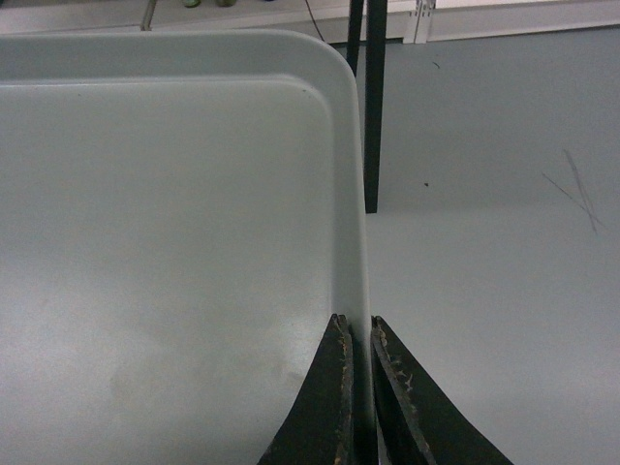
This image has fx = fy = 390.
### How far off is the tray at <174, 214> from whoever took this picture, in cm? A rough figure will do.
I'd estimate 13 centimetres.

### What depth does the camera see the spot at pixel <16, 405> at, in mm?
Estimated at 98 millimetres.

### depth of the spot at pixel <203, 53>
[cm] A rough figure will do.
It's 15 centimetres away.

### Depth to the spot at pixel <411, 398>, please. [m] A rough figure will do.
It's roughly 0.07 metres from the lens.

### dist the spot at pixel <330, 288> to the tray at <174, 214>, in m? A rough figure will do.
About 0.06 metres apart.

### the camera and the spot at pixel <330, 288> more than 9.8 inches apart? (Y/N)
N

